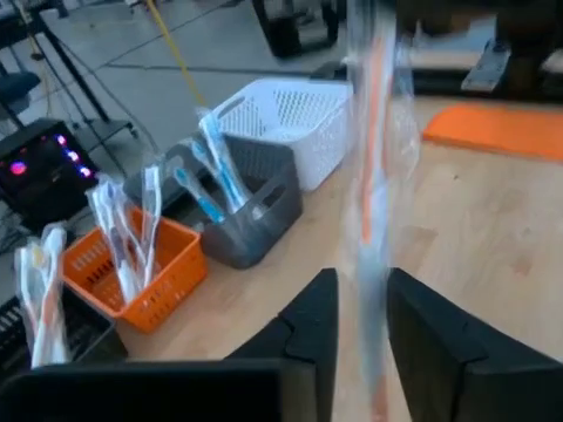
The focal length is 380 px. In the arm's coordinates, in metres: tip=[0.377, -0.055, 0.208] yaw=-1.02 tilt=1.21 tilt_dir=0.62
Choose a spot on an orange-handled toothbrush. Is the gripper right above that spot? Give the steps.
Orange-handled toothbrush: at (370, 141)
Spot straight below the gripper: below the image
Offset right in the image ≈ 0.008 m
Offset up in the image ≈ 0.024 m
Image right, in the arm's axes = (cos(yaw), sin(yaw)) = (cos(-1.02), sin(-1.02)) = (0.523, -0.852)
Image up, in the arm's axes = (-sin(yaw), cos(yaw)) = (0.852, 0.523)
Move = offset right × image right + offset up × image up = 0.008 × (0.523, -0.852) + 0.024 × (0.852, 0.523) = (0.025, 0.006) m
Target = tip + move = (0.377, -0.055) + (0.025, 0.006) = (0.402, -0.049) m
Distance to move = √(0.025² + 0.006²) = 0.026 m
Lined up (within 0.02 m)? 0.026 ≥ 0.02, so no
